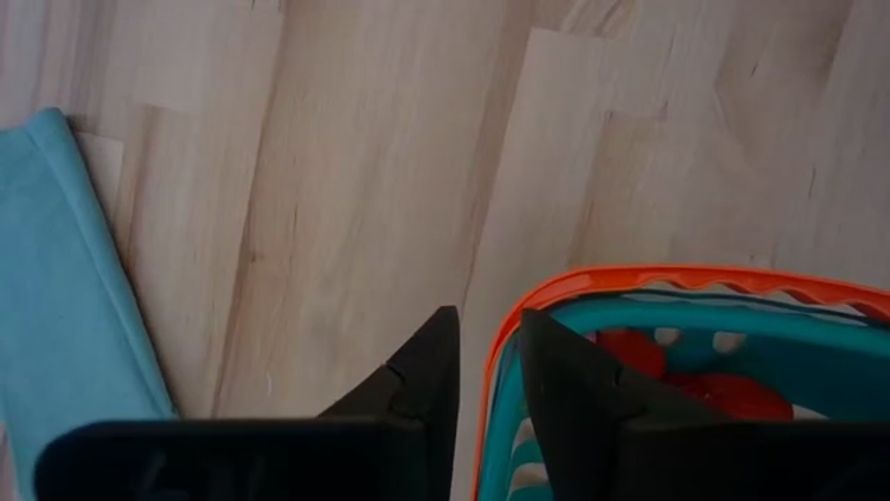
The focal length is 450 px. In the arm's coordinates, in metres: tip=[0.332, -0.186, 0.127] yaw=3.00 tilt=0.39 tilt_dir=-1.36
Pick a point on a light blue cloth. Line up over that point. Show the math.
Light blue cloth: at (78, 366)
Where the gripper would land: (503, 295)
Error right in the picture ≈ -0.267 m
Error up in the picture ≈ -0.047 m
Picture right, in the arm's axes = (cos(yaw), sin(yaw)) = (cos(3.00), sin(3.00)) = (-0.990, 0.141)
Picture up, in the arm's axes = (-sin(yaw), cos(yaw)) = (-0.141, -0.990)
Move = error right × picture right + error up × picture up = -0.267 × (-0.990, 0.141) + (-0.047) × (-0.141, -0.990) = (0.271, 0.009) m
Goal = tip + move = (0.332, -0.186) + (0.271, 0.009) = (0.603, -0.177) m
Distance to move = √(0.271² + 0.009²) = 0.271 m
Lined up already (within 0.02 m)? 0.271 ≥ 0.02, so no
